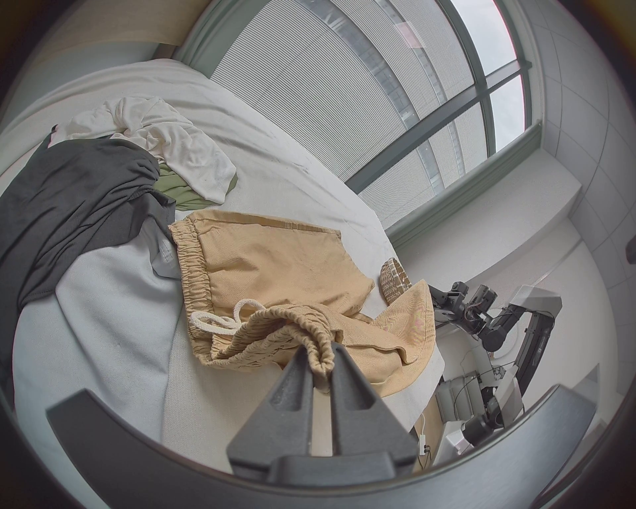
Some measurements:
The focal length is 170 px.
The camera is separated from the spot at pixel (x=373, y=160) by 1.313 m.
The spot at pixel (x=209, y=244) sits 0.181 m from the camera.
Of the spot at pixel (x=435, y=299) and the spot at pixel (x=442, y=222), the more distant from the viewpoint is the spot at pixel (x=442, y=222).
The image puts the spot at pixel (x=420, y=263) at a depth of 1.880 m.
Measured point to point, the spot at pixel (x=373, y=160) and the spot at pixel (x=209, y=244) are 1.511 m apart.
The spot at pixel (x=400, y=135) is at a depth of 1.156 m.
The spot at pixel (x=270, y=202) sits 0.393 m from the camera.
